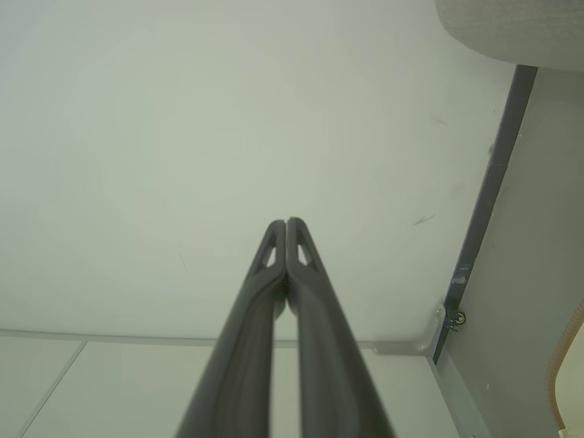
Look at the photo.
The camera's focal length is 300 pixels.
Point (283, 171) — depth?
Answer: 81.5 centimetres
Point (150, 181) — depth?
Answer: 80.8 centimetres
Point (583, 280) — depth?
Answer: 60.4 centimetres
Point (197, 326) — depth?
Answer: 107.4 centimetres
